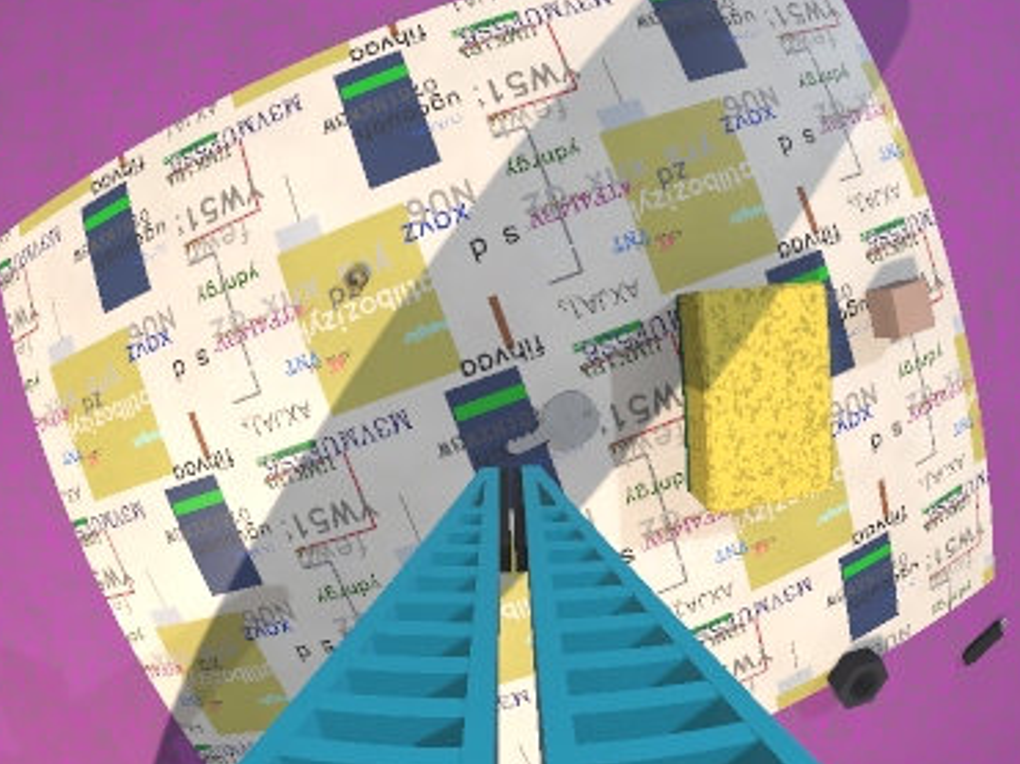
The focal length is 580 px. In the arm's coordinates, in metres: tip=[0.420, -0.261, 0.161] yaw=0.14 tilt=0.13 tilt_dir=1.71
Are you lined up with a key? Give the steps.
Key: pixel (562, 424)
Where the gripper would land: (508, 412)
Offset right in the picture ≈ 0.023 m
Offset up in the picture ≈ -0.006 m
Picture right, in the arm's axes = (cos(yaw), sin(yaw)) = (cos(0.14), sin(0.14)) = (0.990, 0.140)
Picture up, in the arm's axes = (-sin(yaw), cos(yaw)) = (-0.140, 0.990)
Move = offset right × picture right + offset up × picture up = 0.023 × (0.990, 0.140) + (-0.006) × (-0.140, 0.990) = (0.024, -0.003) m
Target = tip + move = (0.420, -0.261) + (0.024, -0.003) = (0.444, -0.264) m
Distance to move = √(0.024² + (-0.003)²) = 0.024 m
Lined up (within 0.02 m)? 0.024 ≥ 0.02, so no
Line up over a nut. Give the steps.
Nut: pixel (850, 669)
Where the gripper would land: (508, 412)
Offset right in the picture ≈ 0.188 m
Offset up in the picture ≈ -0.162 m
Picture right, in the arm's axes = (cos(yaw), sin(yaw)) = (cos(0.14), sin(0.14)) = (0.990, 0.140)
Picture up, in the arm's axes = (-sin(yaw), cos(yaw)) = (-0.140, 0.990)
Move = offset right × picture right + offset up × picture up = 0.188 × (0.990, 0.140) + (-0.162) × (-0.140, 0.990) = (0.209, -0.134) m
Target = tip + move = (0.420, -0.261) + (0.209, -0.134) = (0.629, -0.395) m
Distance to move = √(0.209² + (-0.134)²) = 0.248 m
Lined up before the move (within 0.02 m)? 0.248 ≥ 0.02, so no
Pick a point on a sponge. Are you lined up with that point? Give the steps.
Sponge: pixel (757, 394)
Where the gripper would land: (508, 412)
Offset right in the picture ≈ 0.103 m
Offset up in the picture ≈ 0.008 m
Picture right, in the arm's axes = (cos(yaw), sin(yaw)) = (cos(0.14), sin(0.14)) = (0.990, 0.140)
Picture up, in the arm's axes = (-sin(yaw), cos(yaw)) = (-0.140, 0.990)
Move = offset right × picture right + offset up × picture up = 0.103 × (0.990, 0.140) + 0.008 × (-0.140, 0.990) = (0.101, 0.022) m
Target = tip + move = (0.420, -0.261) + (0.101, 0.022) = (0.521, -0.239) m
Distance to move = √(0.101² + 0.022²) = 0.103 m
Lined up (within 0.02 m)? 0.103 ≥ 0.02, so no
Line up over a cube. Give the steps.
Cube: pixel (900, 309)
Where the gripper would land: (508, 412)
Offset right in the picture ≈ 0.190 m
Offset up in the picture ≈ 0.041 m
Picture right, in the arm's axes = (cos(yaw), sin(yaw)) = (cos(0.14), sin(0.14)) = (0.990, 0.140)
Picture up, in the arm's axes = (-sin(yaw), cos(yaw)) = (-0.140, 0.990)
Move = offset right × picture right + offset up × picture up = 0.190 × (0.990, 0.140) + 0.041 × (-0.140, 0.990) = (0.182, 0.067) m
Target = tip + move = (0.420, -0.261) + (0.182, 0.067) = (0.602, -0.194) m
Distance to move = √(0.182² + 0.067²) = 0.194 m
Lined up before the move (within 0.02 m)? 0.194 ≥ 0.02, so no
